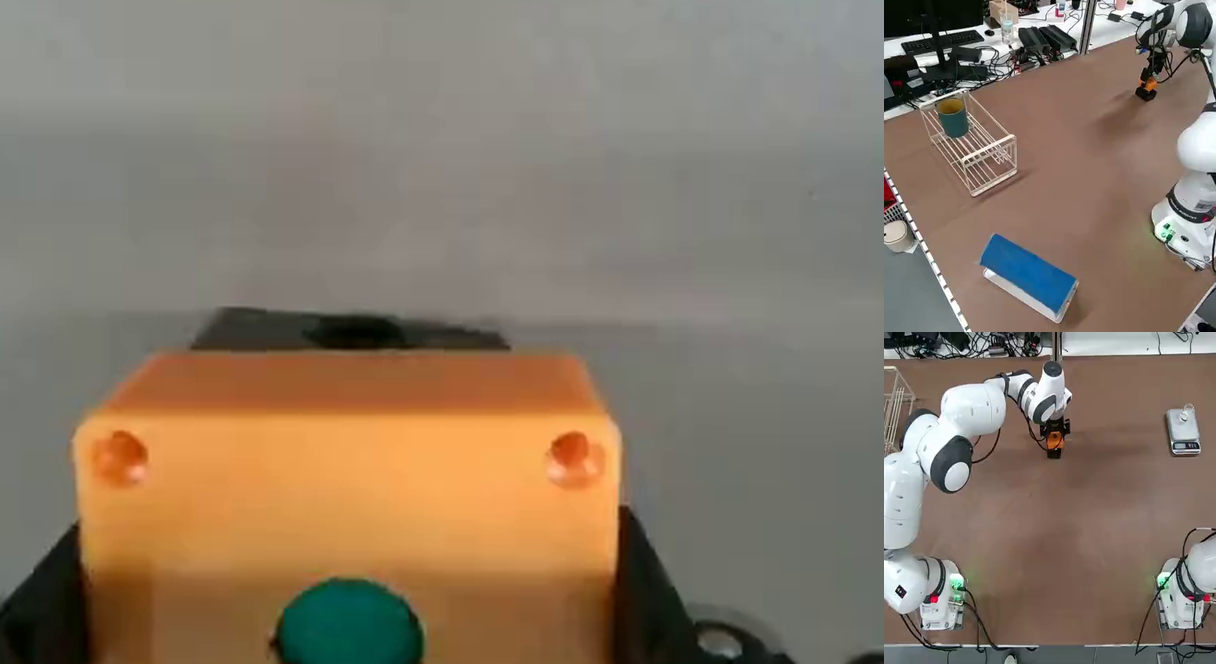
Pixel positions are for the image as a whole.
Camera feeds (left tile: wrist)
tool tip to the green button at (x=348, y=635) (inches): 1.3
